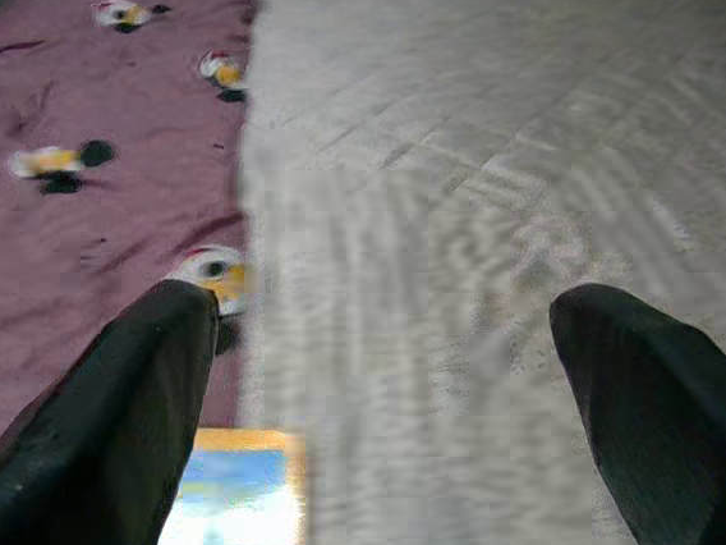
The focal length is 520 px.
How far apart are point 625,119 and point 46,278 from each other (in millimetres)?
795

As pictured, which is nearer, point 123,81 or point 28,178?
point 28,178

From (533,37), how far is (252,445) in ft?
3.007

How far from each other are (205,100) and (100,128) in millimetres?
154

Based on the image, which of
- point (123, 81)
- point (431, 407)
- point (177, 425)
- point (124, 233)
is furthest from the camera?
point (123, 81)

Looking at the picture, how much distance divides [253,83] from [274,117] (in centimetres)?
11.7

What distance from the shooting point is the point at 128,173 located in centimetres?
65.1

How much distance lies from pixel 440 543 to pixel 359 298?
0.781ft

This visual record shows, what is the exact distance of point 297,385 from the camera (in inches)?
18.35

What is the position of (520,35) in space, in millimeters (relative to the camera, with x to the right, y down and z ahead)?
(299, -450, 993)

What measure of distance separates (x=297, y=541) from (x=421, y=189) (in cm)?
43.4

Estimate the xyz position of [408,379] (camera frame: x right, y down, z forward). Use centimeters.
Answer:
(4.0, 9.6, 47.0)

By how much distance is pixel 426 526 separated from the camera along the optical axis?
1.262 ft

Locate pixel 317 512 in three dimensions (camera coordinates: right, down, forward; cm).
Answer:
(-3.4, 18.0, 39.2)

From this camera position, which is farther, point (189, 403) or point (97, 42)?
point (97, 42)

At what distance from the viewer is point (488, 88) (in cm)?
84.3

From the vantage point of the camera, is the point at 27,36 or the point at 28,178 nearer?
the point at 28,178

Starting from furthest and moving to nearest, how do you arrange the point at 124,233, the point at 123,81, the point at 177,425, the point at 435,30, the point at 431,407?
the point at 435,30
the point at 123,81
the point at 124,233
the point at 431,407
the point at 177,425

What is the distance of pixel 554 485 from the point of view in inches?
15.93

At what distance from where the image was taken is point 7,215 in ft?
1.963

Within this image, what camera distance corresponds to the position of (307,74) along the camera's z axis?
87.8cm

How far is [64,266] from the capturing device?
1.750 ft

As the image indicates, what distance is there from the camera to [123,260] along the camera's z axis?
0.538m
